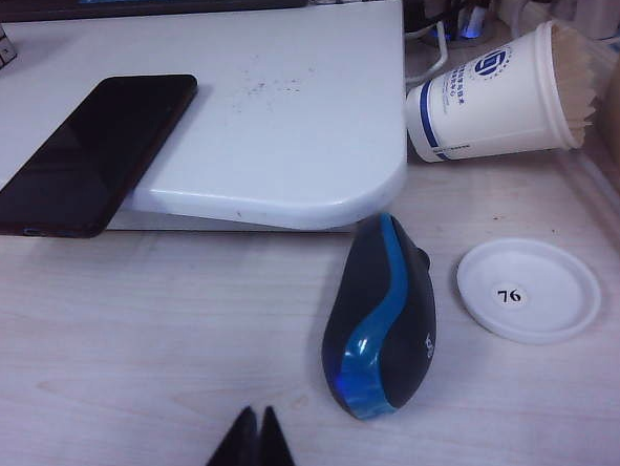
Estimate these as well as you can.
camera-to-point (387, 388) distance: 0.19 m
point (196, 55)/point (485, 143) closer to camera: point (485, 143)
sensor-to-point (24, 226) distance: 0.25 m
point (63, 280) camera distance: 0.29 m
